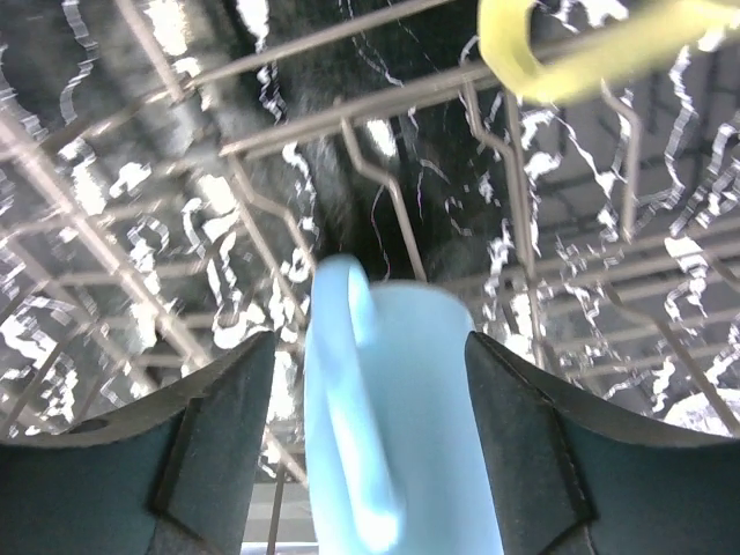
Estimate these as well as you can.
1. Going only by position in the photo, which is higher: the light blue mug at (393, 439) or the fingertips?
the fingertips
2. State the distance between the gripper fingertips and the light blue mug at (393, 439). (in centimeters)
3.3
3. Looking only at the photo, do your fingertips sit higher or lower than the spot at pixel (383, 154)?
lower
